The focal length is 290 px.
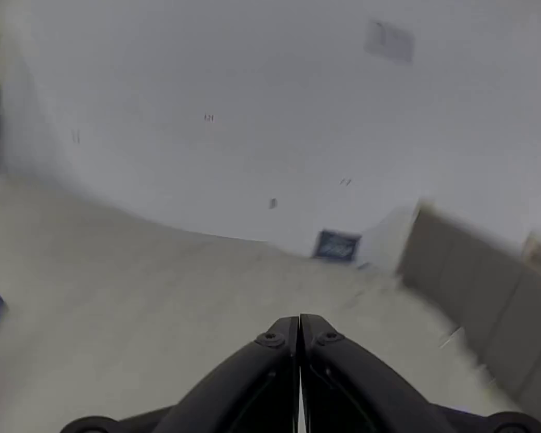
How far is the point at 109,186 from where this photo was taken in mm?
1170

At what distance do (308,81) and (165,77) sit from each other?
58.9 cm

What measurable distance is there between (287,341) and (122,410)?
420 millimetres

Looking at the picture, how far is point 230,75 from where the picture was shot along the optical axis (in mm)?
1077

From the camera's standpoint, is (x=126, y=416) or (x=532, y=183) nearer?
(x=126, y=416)

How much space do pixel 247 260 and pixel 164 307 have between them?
388 millimetres

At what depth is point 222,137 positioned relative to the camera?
1136 mm

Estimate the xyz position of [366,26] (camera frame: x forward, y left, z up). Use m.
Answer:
(1.025, -0.391, 0.800)

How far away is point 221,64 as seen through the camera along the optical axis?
1066 millimetres

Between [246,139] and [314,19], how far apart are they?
58.1 cm

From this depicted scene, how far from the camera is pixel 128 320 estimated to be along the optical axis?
0.55 m

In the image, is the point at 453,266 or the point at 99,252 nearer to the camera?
the point at 453,266

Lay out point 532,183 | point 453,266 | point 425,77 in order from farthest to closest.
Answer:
point 532,183 > point 425,77 > point 453,266

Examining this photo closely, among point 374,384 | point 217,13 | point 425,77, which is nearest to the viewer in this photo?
point 374,384

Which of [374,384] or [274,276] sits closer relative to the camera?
[374,384]

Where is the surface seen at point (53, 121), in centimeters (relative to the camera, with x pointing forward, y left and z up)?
(110.0, 103.2, 40.7)

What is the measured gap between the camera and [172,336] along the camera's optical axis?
540 millimetres

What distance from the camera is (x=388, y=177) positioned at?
118.3cm

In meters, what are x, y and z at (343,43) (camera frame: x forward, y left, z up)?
(1.046, -0.286, 0.708)

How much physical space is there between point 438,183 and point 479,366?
932 mm

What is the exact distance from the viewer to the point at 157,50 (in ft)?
3.43

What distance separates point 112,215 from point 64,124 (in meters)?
0.48

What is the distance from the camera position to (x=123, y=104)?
1.09 meters
